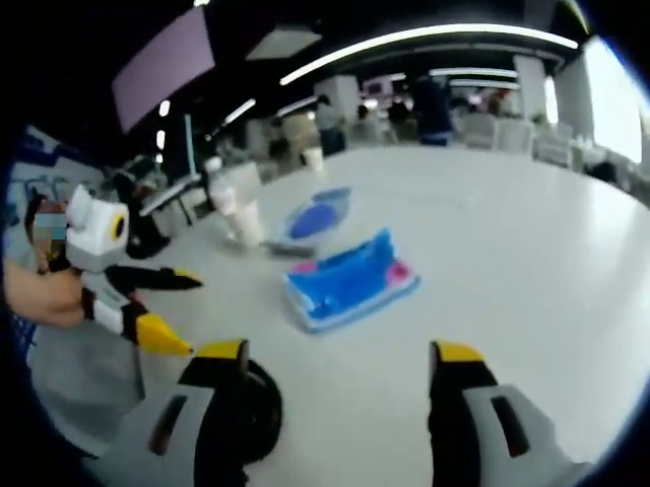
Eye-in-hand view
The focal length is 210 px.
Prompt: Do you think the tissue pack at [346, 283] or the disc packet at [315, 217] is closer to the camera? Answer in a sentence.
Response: Looking at the tissue pack at [346, 283] and the disc packet at [315, 217], the camera sits closer to the tissue pack.

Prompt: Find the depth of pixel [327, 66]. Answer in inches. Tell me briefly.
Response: Along the camera's viewing axis, pixel [327, 66] is 146 inches out.

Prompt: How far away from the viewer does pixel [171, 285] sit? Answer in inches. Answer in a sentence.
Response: By my estimate, pixel [171, 285] is 9 inches from the camera.

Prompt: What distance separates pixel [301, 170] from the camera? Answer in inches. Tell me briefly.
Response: Looking through the camera, pixel [301, 170] is about 35 inches away.

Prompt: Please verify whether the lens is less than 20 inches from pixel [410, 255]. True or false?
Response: true

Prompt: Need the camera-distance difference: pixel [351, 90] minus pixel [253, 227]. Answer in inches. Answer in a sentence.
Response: Taking pixel [253, 227] as the reference, pixel [351, 90] is farther away by 153 inches.

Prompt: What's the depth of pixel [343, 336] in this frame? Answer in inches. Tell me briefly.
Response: The photo places pixel [343, 336] at a depth of 7 inches.

